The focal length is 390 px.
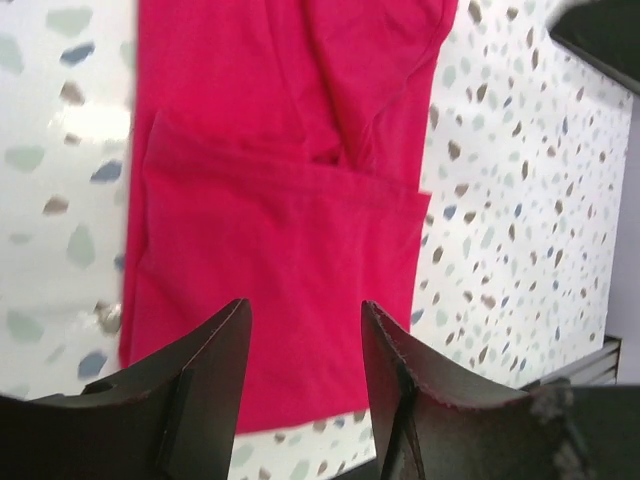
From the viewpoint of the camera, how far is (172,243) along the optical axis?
0.708ft

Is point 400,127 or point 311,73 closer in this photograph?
point 311,73

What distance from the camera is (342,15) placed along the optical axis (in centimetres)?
25.8

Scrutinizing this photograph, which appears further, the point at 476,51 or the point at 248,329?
the point at 476,51

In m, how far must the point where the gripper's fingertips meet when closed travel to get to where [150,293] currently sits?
0.110

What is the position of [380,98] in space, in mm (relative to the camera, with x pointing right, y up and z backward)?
(38, 102, -273)

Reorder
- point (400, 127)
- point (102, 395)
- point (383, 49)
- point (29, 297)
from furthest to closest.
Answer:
1. point (400, 127)
2. point (383, 49)
3. point (29, 297)
4. point (102, 395)

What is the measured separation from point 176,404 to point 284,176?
0.626 ft

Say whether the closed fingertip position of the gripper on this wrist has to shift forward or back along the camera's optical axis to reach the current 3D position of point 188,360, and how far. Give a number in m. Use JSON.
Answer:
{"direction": "back", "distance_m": 0.061}

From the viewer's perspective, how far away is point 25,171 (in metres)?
0.183

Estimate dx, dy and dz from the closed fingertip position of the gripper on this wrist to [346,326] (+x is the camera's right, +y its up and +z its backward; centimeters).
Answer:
(2.3, -3.8, -14.6)

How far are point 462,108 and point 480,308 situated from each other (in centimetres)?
20.7

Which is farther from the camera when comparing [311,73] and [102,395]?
[311,73]

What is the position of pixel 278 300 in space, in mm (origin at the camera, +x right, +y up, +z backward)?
(-32, -38, -258)

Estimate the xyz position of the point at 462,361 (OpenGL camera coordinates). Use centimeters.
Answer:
(14.3, -12.4, -40.8)

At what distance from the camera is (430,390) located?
6.7cm

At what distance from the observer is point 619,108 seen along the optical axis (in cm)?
56.0

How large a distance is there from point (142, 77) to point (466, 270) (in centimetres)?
32.6

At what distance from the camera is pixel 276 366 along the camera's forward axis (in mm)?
265

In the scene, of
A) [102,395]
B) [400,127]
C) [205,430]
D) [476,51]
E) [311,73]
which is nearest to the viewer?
[102,395]

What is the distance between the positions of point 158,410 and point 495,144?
1.344ft

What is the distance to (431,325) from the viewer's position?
0.371 m

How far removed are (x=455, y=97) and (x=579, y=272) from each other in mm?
356

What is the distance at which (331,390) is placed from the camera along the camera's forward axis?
297mm

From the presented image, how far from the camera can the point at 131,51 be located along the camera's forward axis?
20.2 cm

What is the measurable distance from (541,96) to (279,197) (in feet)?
1.176

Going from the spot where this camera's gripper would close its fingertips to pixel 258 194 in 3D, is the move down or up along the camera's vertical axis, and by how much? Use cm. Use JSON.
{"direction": "up", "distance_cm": 5.4}
